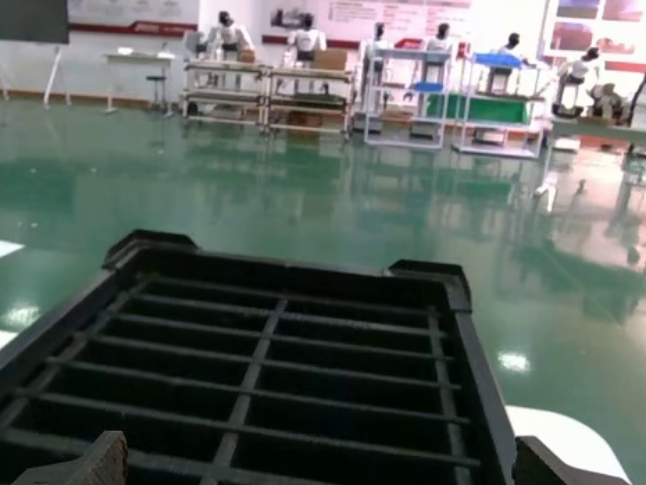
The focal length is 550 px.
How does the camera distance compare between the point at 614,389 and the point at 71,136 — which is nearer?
the point at 614,389

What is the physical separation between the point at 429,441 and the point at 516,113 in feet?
17.491

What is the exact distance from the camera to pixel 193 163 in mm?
4385

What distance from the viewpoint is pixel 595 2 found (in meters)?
5.504

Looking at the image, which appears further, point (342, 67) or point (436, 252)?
point (342, 67)

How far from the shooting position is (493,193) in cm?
438.0

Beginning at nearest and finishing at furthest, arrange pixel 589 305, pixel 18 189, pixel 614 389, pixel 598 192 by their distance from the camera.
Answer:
1. pixel 614 389
2. pixel 589 305
3. pixel 18 189
4. pixel 598 192

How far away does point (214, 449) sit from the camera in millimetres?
344

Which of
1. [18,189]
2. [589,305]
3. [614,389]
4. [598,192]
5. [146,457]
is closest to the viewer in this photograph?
[146,457]

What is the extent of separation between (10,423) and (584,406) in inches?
77.75

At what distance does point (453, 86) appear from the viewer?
5457 millimetres

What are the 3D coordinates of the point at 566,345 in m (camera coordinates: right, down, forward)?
(0.985, 0.416, 2.297)

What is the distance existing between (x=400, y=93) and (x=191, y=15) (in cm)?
255.0

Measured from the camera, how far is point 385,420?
0.378 meters

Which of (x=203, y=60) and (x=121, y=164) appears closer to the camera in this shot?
(x=121, y=164)

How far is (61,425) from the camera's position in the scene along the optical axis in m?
0.350

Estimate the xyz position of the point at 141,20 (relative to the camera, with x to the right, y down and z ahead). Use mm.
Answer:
(-2110, -2581, 6054)

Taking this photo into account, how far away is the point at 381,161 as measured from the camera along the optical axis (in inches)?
196.12

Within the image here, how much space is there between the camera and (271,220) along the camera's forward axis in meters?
3.305

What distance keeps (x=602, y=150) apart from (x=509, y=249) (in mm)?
3719

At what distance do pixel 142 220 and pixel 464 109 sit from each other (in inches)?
134.02

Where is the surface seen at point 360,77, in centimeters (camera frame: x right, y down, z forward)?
(38.8, -172.9, 564.7)

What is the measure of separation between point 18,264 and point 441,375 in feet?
8.401
